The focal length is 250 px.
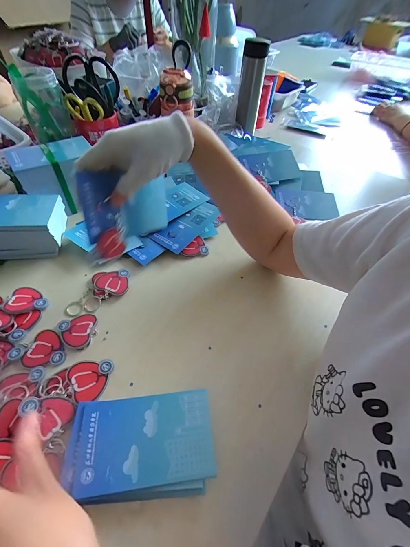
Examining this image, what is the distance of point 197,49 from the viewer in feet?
2.435

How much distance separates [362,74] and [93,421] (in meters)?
2.116

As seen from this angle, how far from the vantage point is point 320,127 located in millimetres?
954

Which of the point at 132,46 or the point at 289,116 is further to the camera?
the point at 132,46

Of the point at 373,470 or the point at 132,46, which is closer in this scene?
the point at 373,470

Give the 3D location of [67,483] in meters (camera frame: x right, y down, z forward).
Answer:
(-0.129, 0.197, 0.235)

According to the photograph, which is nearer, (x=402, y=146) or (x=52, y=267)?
(x=52, y=267)

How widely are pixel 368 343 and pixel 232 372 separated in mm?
164

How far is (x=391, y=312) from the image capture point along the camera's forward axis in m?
0.216

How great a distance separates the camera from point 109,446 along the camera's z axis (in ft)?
0.835

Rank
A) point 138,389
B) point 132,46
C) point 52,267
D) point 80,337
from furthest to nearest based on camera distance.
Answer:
point 132,46, point 52,267, point 80,337, point 138,389

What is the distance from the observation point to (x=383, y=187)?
2.458 ft

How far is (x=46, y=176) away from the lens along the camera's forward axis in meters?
0.429

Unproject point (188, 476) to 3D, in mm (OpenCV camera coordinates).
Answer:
(-16, 196, 242)

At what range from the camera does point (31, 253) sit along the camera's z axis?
1.379 feet

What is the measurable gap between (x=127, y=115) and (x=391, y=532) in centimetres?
77.6

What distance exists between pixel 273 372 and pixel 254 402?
0.048 m

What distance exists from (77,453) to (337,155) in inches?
44.09

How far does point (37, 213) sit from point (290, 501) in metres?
0.527

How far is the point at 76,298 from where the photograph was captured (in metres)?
0.379

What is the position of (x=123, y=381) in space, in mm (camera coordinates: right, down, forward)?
(-101, 133, 309)

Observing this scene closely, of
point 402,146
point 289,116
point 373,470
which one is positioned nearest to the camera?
point 373,470

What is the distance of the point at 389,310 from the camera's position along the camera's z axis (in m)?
0.218
